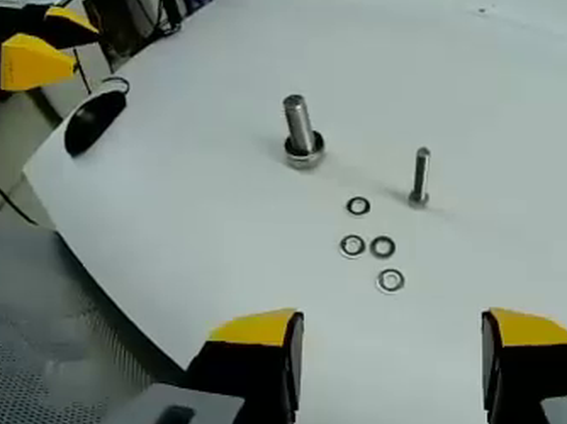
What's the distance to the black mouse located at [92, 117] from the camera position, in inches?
The depth is 17.0 in.
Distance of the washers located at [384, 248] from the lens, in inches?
Looks like 10.2 in.
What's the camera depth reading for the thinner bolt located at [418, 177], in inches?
Roughly 9.7 in.
